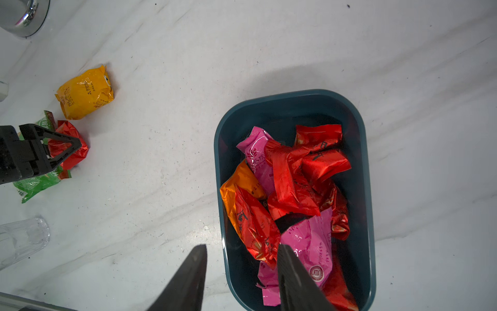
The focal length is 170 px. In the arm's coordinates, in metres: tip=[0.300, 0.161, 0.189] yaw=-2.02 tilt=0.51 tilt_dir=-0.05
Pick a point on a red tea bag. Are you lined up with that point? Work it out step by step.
Red tea bag: pixel (261, 235)
Going straight down, the gripper lands at: (265, 199)
Gap right in the picture ≈ -0.001 m
Gap up in the picture ≈ -0.030 m
Picture right, in the arm's axes = (cos(yaw), sin(yaw)) = (cos(-2.02), sin(-2.02)) = (-0.434, -0.901)
Picture up, in the arm's axes = (-sin(yaw), cos(yaw)) = (0.901, -0.434)
Move = gap right × picture right + gap up × picture up = -0.001 × (-0.434, -0.901) + (-0.030) × (0.901, -0.434) = (-0.027, 0.014) m
Target = tip + move = (0.300, 0.161) + (-0.027, 0.014) = (0.273, 0.175) m
Length of the move = √((-0.027)² + 0.014²) = 0.030 m
Lined up (within 0.02 m)? 0.030 ≥ 0.02, so no
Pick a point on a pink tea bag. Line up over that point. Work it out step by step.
Pink tea bag: pixel (252, 145)
Going straight down, the gripper lands at: (265, 199)
Gap right in the picture ≈ -0.017 m
Gap up in the picture ≈ 0.064 m
Picture right, in the arm's axes = (cos(yaw), sin(yaw)) = (cos(-2.02), sin(-2.02)) = (-0.434, -0.901)
Picture up, in the arm's axes = (-sin(yaw), cos(yaw)) = (0.901, -0.434)
Move = gap right × picture right + gap up × picture up = -0.017 × (-0.434, -0.901) + 0.064 × (0.901, -0.434) = (0.065, -0.012) m
Target = tip + move = (0.300, 0.161) + (0.065, -0.012) = (0.365, 0.149) m
Length of the move = √(0.065² + (-0.012)²) = 0.066 m
Already lined up (within 0.02 m)? 0.066 ≥ 0.02, so no
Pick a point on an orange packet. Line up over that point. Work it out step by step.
Orange packet: pixel (87, 92)
Going straight down, the gripper lands at: (265, 199)
Gap right in the picture ≈ -0.308 m
Gap up in the picture ≈ 0.150 m
Picture right, in the arm's axes = (cos(yaw), sin(yaw)) = (cos(-2.02), sin(-2.02)) = (-0.434, -0.901)
Picture up, in the arm's axes = (-sin(yaw), cos(yaw)) = (0.901, -0.434)
Move = gap right × picture right + gap up × picture up = -0.308 × (-0.434, -0.901) + 0.150 × (0.901, -0.434) = (0.269, 0.212) m
Target = tip + move = (0.300, 0.161) + (0.269, 0.212) = (0.569, 0.373) m
Length of the move = √(0.269² + 0.212²) = 0.342 m
Already lined up (within 0.02 m)? 0.342 ≥ 0.02, so no
